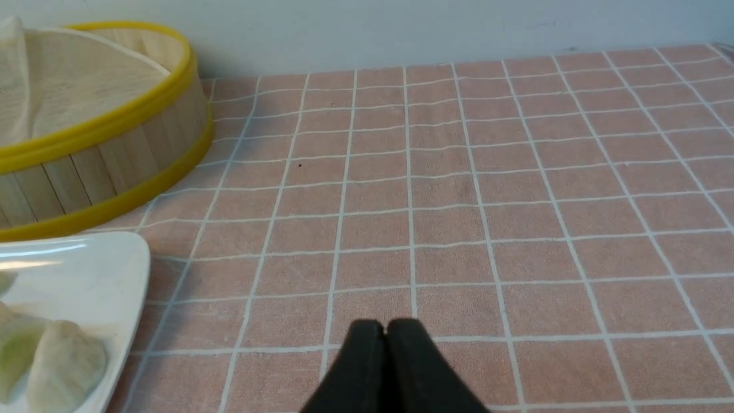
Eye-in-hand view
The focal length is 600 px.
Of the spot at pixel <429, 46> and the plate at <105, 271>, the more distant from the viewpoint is the spot at pixel <429, 46>.
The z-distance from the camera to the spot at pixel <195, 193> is 18.1 in.
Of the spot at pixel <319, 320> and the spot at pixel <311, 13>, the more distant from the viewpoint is the spot at pixel <311, 13>.
